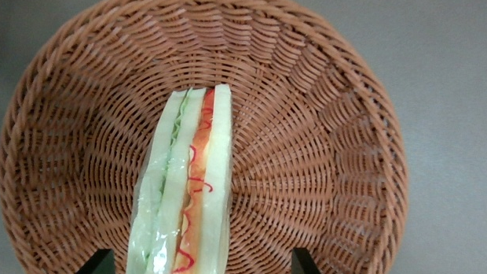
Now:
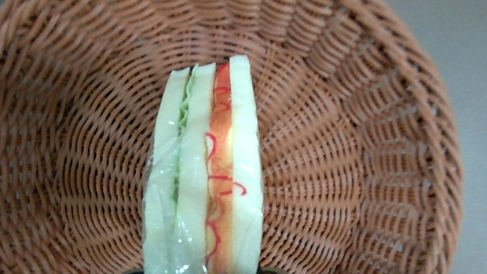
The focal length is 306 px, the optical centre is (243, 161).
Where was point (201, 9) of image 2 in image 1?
[204, 38]
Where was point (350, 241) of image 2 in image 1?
[325, 228]
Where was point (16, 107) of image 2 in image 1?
[55, 114]
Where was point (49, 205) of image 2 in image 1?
[76, 194]
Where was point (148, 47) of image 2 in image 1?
[161, 66]
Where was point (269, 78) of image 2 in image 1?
[258, 93]
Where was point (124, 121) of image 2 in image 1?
[140, 126]
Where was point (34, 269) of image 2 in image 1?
[64, 246]
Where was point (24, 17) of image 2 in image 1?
[68, 46]
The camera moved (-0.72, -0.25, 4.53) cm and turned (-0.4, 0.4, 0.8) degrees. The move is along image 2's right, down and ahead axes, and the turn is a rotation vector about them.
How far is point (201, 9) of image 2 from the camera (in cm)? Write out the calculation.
Match in image 1: (204, 38)
Lens distortion: small
With the camera's turn undone = (204, 38) rotated by (0.4, -0.4, -0.8) degrees = (200, 36)
Disparity in y = 36 − 9 = 27 px
Pixels from centre = 36 − 161 = -125 px
Depth = (focal length × move down − pixels from centre × move ahead) / disparity = (306 × (-0.25) − (-125) × 4.53) / 27 = (-76.5 − (-566.25)) / 27 = 489.75 / 27 = 18.1 cm
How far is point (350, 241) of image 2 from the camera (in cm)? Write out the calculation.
Match in image 1: (325, 228)
Lens distortion: small
With the camera's turn undone = (325, 228) rotated by (0.4, -0.4, -0.8) degrees = (324, 225)
Disparity in x = 324 − 350 = -26 px
Pixels from centre = 324 − 243 = 81 px
Depth = (focal length × move right − pixels from centre × move ahead) / disparity = (306 × (-0.72) − 81 × 4.53) / (-26) = (-220.32 − 366.93) / (-26) = -587.25 / (-26) = 22.6 cm
